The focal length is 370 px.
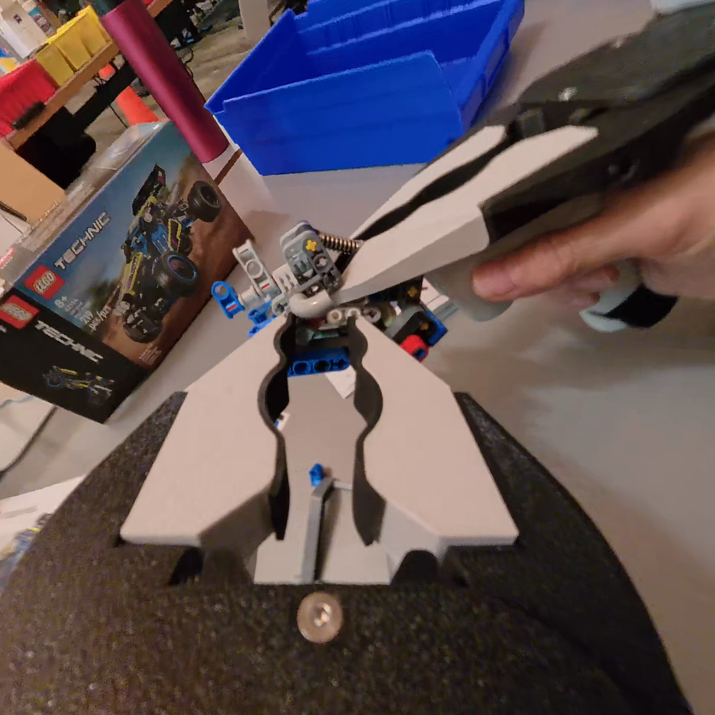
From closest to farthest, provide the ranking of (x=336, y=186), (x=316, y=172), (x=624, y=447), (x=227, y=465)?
(x=227, y=465)
(x=624, y=447)
(x=336, y=186)
(x=316, y=172)

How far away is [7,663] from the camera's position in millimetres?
45

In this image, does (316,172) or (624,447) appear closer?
(624,447)

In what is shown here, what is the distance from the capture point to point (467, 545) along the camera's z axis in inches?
2.56

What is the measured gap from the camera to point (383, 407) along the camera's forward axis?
93 millimetres

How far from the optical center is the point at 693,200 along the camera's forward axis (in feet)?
0.436

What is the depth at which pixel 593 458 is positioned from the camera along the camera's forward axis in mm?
212

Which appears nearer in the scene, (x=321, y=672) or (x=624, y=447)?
(x=321, y=672)

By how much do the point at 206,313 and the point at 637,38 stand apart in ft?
1.204

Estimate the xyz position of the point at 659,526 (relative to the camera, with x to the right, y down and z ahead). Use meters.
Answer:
(0.139, 0.079, 0.190)

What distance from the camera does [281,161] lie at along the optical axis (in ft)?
1.519

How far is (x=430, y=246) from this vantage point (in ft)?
0.441

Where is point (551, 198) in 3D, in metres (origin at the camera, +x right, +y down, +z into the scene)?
(0.059, -0.050, 0.123)

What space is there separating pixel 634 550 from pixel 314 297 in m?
0.190

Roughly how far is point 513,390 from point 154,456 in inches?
8.64

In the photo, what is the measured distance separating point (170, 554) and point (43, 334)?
0.322m

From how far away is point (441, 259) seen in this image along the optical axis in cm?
13.8

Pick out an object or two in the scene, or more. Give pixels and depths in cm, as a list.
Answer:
- chassis (314,364): 14.5 cm
- table (601,444): 21.5 cm
